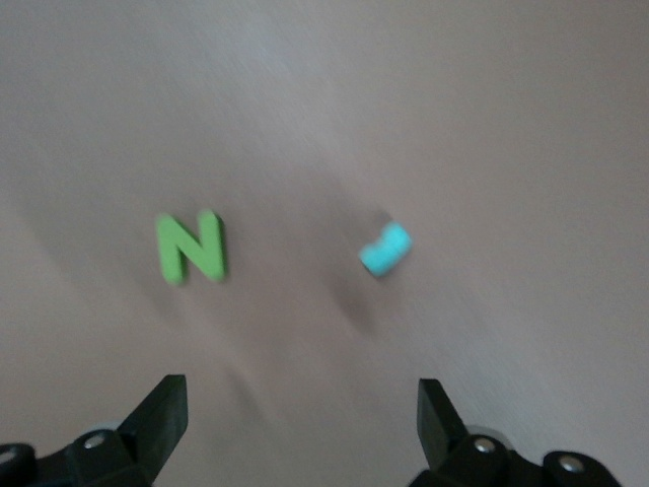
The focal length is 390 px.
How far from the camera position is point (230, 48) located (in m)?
0.186

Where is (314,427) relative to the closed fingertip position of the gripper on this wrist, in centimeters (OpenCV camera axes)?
(0.4, 3.1, 4.0)

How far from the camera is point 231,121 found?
18.9 centimetres

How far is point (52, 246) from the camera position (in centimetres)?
19.6

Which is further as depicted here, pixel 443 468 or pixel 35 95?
pixel 35 95

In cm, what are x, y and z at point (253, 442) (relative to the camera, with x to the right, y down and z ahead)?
(-3.9, 10.2, 20.5)

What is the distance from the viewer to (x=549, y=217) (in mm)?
192

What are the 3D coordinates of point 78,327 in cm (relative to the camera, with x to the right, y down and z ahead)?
(-12.8, 4.1, 19.9)

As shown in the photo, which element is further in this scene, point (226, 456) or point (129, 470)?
point (226, 456)

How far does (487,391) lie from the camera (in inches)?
7.93

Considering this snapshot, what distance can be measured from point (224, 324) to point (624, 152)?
0.214 meters

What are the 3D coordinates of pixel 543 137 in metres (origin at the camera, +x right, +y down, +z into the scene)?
(0.104, -0.053, 0.189)

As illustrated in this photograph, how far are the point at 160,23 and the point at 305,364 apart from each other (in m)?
0.180

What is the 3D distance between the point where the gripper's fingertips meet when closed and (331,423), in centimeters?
5.1

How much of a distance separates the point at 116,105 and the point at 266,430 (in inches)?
7.08

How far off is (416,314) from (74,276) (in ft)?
0.569

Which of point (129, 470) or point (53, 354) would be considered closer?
point (129, 470)

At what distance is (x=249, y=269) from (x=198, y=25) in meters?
0.119

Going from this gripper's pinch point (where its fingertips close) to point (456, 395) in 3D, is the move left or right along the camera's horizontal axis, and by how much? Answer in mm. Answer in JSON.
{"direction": "right", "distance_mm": 77}

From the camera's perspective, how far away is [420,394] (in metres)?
0.145

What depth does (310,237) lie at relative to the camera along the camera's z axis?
19.4 centimetres

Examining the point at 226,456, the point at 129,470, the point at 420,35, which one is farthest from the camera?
the point at 226,456

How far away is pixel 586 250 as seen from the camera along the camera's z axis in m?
0.194

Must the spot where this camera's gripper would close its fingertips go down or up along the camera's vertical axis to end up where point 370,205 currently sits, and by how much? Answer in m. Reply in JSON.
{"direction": "up", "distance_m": 0.083}

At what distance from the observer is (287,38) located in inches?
7.29

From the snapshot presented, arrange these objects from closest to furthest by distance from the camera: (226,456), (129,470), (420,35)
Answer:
1. (129,470)
2. (420,35)
3. (226,456)

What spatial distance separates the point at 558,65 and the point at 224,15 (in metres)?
0.160
